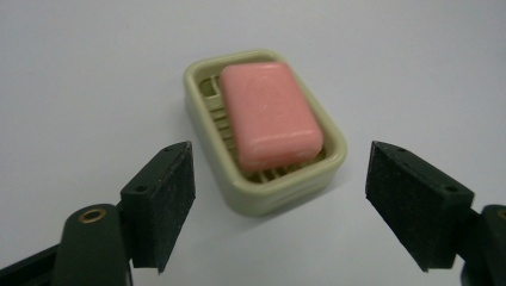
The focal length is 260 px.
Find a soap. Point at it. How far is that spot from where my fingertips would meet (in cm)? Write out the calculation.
Where the fingertips would meet: pixel (275, 160), depth ≈ 11.4 cm
Soap: pixel (271, 116), depth ≈ 16.3 cm
Forward = object depth - fingertip depth = 16.3 - 11.4 = 4.9 cm
Right of the fingertips ≈ 0.2 cm
Down from the fingertips ≈ -2.4 cm
Distance = √(forward² + right² + down²) = √(4.9² + 0.2² + (-2.4)²) = 5.5 cm
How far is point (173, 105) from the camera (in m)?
0.217
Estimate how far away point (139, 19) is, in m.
0.278
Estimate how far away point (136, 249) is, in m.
0.071
